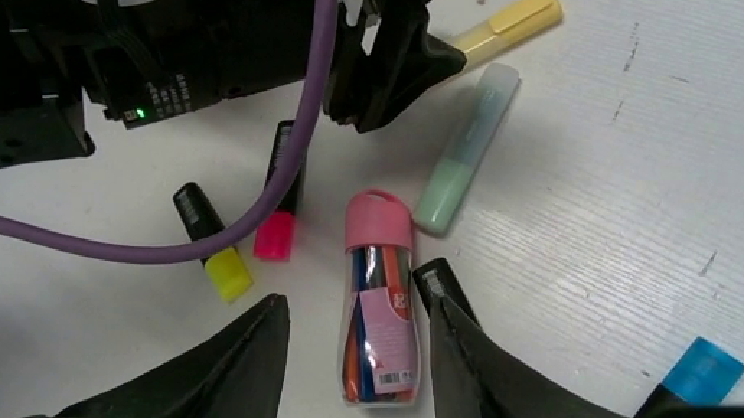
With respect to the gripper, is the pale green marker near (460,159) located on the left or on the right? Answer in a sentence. For the pale green marker near (460,159), it's right.
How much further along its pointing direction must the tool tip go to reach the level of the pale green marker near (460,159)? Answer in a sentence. The pale green marker near (460,159) is 18.8 cm ahead.
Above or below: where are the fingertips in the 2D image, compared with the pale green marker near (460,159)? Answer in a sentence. In the 2D image, the fingertips are below the pale green marker near (460,159).
